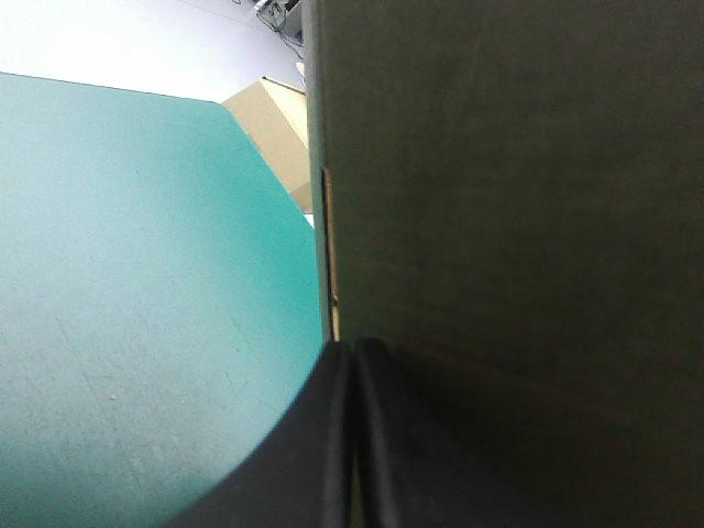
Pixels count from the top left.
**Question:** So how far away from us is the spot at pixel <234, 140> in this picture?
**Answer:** 928 millimeters.

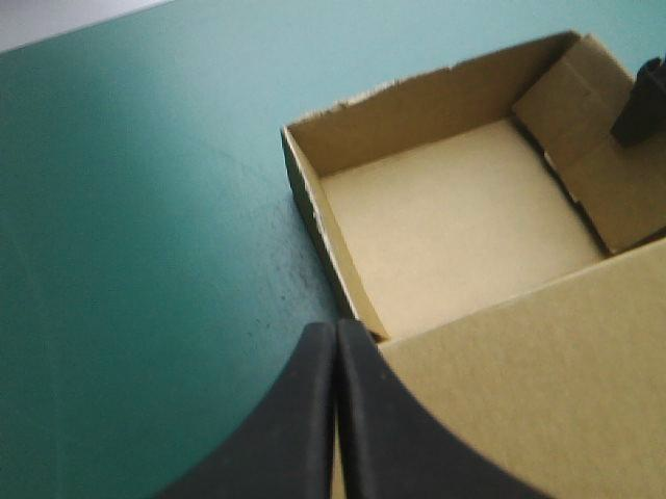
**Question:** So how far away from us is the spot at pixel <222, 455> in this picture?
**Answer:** 68 millimeters.

